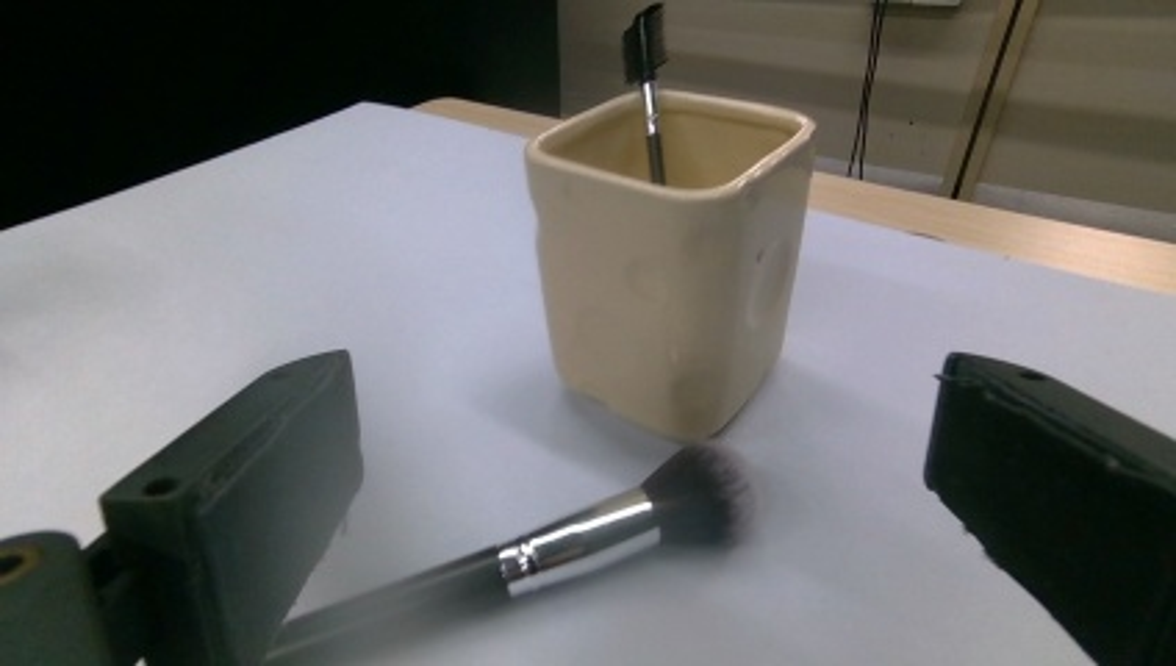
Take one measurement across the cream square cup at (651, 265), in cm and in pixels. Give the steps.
True size ≈ 13.0 cm
Edge pixels: (627, 416), (679, 93)
Size in the image = √((679 − 627)² + (416 − 93)²) = 327 px
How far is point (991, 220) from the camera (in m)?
0.394
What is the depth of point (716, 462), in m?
0.197
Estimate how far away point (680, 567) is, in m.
0.197
